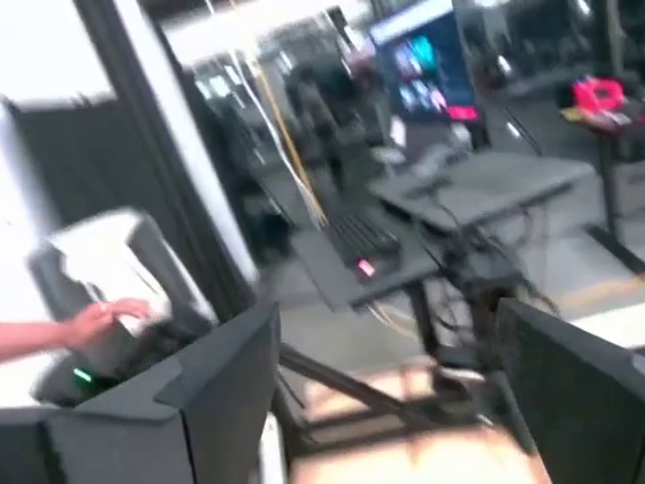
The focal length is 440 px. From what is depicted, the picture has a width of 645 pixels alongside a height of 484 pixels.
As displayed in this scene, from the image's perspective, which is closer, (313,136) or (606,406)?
(606,406)

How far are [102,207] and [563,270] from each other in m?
2.854

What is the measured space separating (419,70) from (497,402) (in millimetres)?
1004

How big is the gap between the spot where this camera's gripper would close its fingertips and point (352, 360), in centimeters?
223.5

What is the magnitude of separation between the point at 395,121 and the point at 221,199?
2.299m

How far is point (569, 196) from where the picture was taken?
3372 mm

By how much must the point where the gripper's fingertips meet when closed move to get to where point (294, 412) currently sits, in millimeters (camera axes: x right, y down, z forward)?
(-64, 275, 649)

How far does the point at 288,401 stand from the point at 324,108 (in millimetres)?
3088

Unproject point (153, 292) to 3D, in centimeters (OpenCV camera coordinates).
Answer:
(-65.5, 19.7, 174.6)

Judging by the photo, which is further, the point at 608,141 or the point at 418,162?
the point at 608,141

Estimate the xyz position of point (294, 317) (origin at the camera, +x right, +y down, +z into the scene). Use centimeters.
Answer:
(-17.6, 50.1, 289.9)

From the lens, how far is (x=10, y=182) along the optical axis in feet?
8.699

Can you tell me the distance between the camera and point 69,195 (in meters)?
2.733

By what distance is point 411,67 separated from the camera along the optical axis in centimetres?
124.8

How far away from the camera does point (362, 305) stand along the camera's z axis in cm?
105.0

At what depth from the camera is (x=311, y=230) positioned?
158.8 cm

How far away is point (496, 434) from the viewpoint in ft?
2.057

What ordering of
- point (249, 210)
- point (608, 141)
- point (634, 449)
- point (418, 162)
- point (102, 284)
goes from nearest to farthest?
point (634, 449) < point (418, 162) < point (102, 284) < point (608, 141) < point (249, 210)

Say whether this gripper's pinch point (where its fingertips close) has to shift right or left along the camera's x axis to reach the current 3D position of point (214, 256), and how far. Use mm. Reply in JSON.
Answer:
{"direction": "left", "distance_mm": 163}

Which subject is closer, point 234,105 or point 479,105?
point 479,105

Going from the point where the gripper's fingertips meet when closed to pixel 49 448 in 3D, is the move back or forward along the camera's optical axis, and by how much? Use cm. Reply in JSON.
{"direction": "back", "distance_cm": 7.0}

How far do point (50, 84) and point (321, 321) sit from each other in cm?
236.2

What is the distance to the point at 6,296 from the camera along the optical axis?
8.311ft

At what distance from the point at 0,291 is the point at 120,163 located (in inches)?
39.90

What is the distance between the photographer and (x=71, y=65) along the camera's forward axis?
3102 mm

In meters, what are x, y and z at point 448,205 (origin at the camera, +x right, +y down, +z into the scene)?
(0.351, -0.103, 1.194)

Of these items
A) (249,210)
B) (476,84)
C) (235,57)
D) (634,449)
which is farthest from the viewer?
(249,210)
